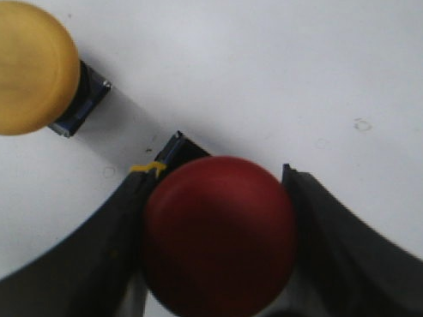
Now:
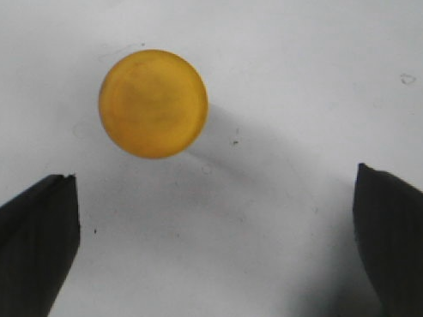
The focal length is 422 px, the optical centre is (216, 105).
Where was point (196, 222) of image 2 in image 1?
hidden
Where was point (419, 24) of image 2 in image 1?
[388, 67]
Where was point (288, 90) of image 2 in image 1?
[224, 106]
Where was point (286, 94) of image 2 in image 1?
[220, 110]
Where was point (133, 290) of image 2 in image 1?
out of view
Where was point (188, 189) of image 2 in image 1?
[80, 191]
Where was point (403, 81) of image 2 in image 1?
[357, 126]
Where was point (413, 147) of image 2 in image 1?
[352, 203]
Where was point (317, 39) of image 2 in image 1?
[270, 58]
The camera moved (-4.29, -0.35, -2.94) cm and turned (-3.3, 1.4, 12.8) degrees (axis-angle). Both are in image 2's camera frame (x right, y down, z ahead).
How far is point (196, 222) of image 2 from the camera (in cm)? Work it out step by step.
Same point in image 1: hidden, so can't triangulate
Estimated depth ≈ 22.4 cm
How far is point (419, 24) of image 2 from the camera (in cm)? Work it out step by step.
Same point in image 1: (388, 67)
Lens distortion: small
Without the rotation = (388, 67) rotated by (3.3, -1.4, -12.8) degrees = (362, 7)
Disparity in x = 362 − 419 = -57 px
Pixels from centre = 362 − 216 = 146 px
Depth = (focal length × move right − pixels from centre × move ahead) ÷ disparity = (422 × (-4.29) − 146 × (-2.94)) ÷ (-57) = (-1810.38 − (-429.24)) ÷ (-57) = -1381.14 ÷ (-57) = 24.2 cm
